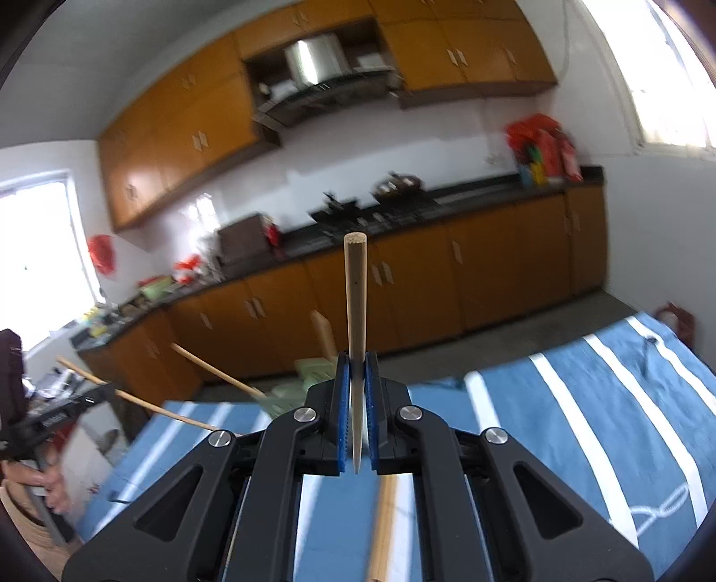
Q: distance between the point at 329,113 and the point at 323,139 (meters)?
approx 0.20 meters
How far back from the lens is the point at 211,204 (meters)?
The point at 211,204 sits about 1.93 meters away.
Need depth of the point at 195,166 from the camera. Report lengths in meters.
It's 1.47 meters away.
